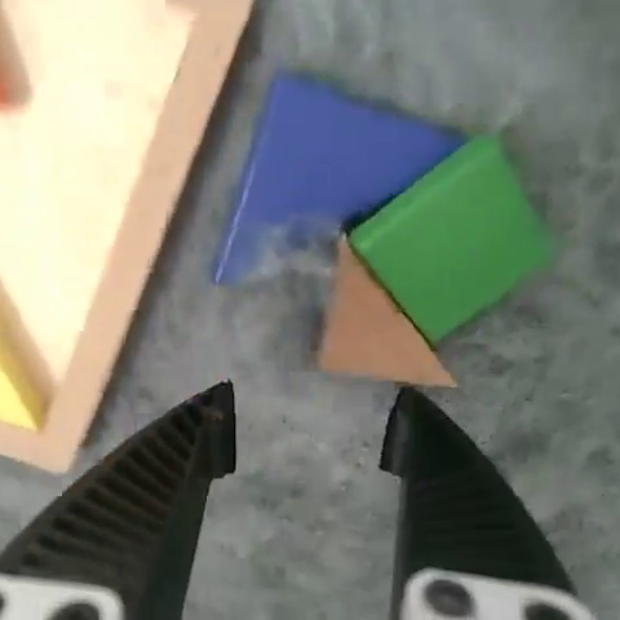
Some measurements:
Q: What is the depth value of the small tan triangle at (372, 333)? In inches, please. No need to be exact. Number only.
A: 5
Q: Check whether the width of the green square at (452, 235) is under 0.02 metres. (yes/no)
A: no
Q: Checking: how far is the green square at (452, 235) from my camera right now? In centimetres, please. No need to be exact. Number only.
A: 13
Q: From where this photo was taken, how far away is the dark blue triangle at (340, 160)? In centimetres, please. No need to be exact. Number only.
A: 13
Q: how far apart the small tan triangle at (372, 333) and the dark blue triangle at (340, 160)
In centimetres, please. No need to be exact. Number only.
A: 4
